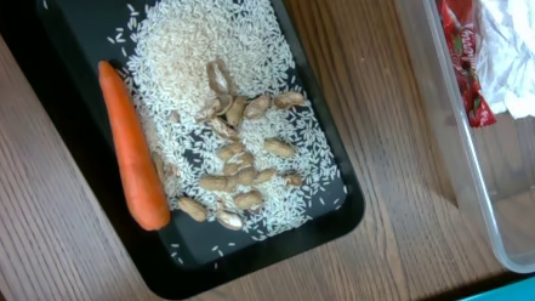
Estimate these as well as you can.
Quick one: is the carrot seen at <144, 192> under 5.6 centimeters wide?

yes

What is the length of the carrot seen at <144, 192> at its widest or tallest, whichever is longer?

about 13.5 centimeters

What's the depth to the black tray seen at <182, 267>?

about 35.2 centimeters

